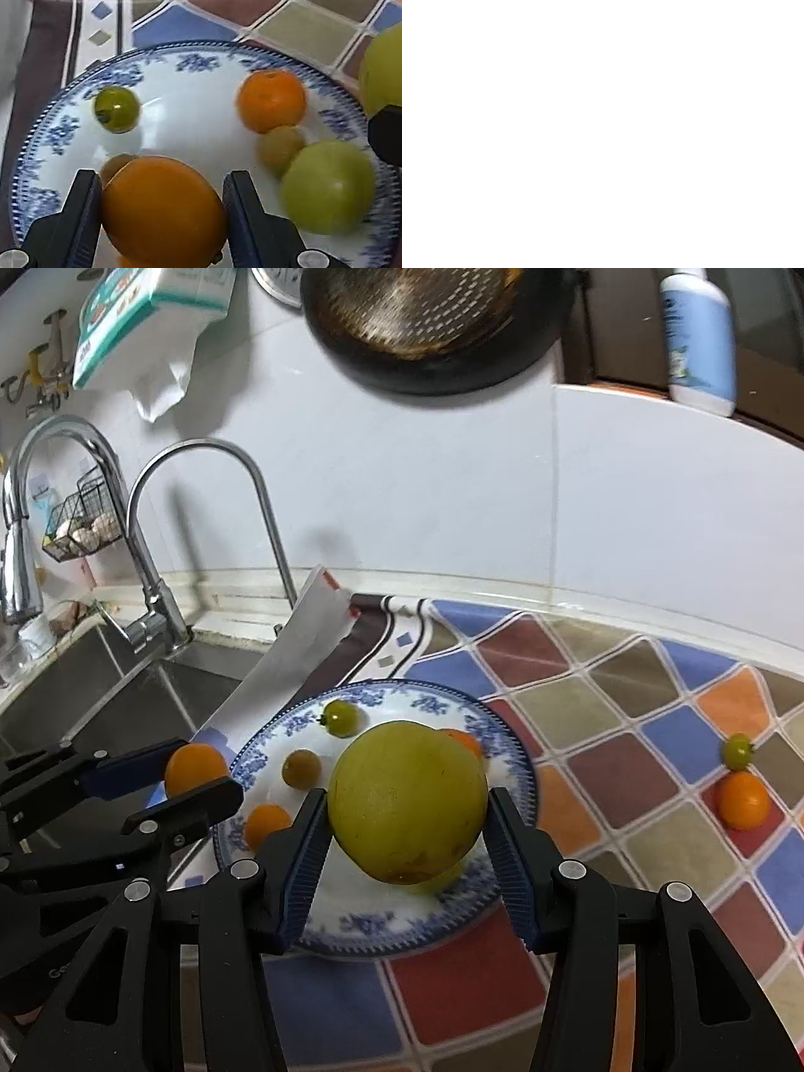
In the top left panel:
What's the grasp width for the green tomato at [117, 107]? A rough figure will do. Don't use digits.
Three centimetres.
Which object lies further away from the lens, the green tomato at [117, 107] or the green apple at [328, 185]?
The green tomato.
